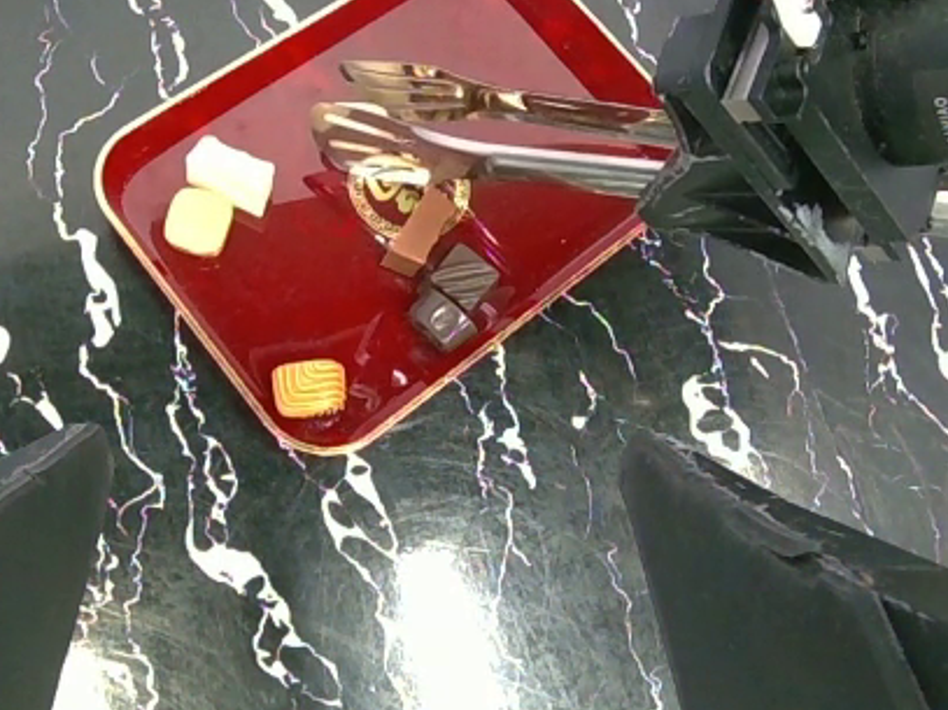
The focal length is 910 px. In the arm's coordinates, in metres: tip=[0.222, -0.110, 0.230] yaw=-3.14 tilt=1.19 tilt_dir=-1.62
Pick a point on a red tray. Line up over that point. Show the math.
Red tray: at (299, 289)
Spot straight below the gripper: (302, 561)
Offset right in the picture ≈ -0.006 m
Offset up in the picture ≈ 0.112 m
Picture right, in the arm's axes = (cos(yaw), sin(yaw)) = (cos(-3.14), sin(-3.14)) = (-1.000, -0.002)
Picture up, in the arm's axes = (-sin(yaw), cos(yaw)) = (0.002, -1.000)
Move = offset right × picture right + offset up × picture up = -0.006 × (-1.000, -0.002) + 0.112 × (0.002, -1.000) = (0.006, -0.112) m
Target = tip + move = (0.222, -0.110) + (0.006, -0.112) = (0.228, -0.222) m
Length of the move = √(0.006² + (-0.112)²) = 0.112 m
Lined up before moving (within 0.02 m)? 0.112 ≥ 0.02, so no
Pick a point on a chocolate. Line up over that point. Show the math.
Chocolate: at (439, 317)
Spot straight below the gripper: (302, 561)
Offset right in the picture ≈ 0.049 m
Offset up in the picture ≈ 0.095 m
Picture right, in the arm's axes = (cos(yaw), sin(yaw)) = (cos(-3.14), sin(-3.14)) = (-1.000, -0.002)
Picture up, in the arm's axes = (-sin(yaw), cos(yaw)) = (0.002, -1.000)
Move = offset right × picture right + offset up × picture up = 0.049 × (-1.000, -0.002) + 0.095 × (0.002, -1.000) = (-0.049, -0.095) m
Target = tip + move = (0.222, -0.110) + (-0.049, -0.095) = (0.173, -0.205) m
Length of the move = √((-0.049)² + (-0.095)²) = 0.107 m
Lined up before moving (within 0.02 m)? 0.107 ≥ 0.02, so no
